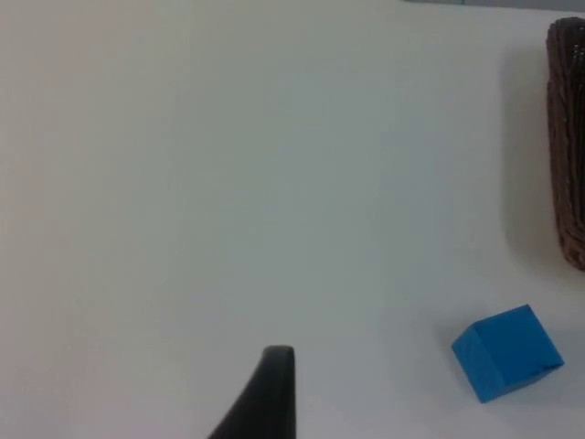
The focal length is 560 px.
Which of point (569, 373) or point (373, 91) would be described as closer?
point (569, 373)

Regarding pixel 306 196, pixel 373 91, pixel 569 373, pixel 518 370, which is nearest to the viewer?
pixel 518 370

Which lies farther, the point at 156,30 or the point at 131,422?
the point at 156,30

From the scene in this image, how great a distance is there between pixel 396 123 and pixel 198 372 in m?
0.31

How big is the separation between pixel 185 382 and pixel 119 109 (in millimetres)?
274

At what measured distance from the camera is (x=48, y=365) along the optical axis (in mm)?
408

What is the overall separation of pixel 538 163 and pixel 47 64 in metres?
0.49

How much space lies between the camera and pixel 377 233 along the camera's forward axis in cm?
49.6

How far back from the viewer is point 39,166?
19.44 inches

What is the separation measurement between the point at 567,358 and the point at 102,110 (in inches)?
18.19

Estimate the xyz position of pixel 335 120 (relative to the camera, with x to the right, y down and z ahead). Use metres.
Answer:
(0.039, -0.109, 0.560)

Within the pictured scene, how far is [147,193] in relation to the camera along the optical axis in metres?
0.49

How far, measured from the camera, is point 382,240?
1.616 ft

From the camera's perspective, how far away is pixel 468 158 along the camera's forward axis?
1.811ft

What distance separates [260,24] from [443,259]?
0.33m

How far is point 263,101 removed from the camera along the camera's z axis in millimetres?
563

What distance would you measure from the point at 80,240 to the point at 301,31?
33.3 cm

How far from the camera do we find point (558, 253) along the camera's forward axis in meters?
0.50

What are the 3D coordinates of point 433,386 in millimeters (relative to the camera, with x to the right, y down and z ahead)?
(105, 120, 430)

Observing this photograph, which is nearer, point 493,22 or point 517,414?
point 517,414

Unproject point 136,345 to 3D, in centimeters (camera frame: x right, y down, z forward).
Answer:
(-11.9, 8.7, 42.1)

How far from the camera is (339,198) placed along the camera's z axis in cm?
51.1

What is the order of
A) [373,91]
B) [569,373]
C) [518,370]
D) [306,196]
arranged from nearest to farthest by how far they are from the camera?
[518,370]
[569,373]
[306,196]
[373,91]
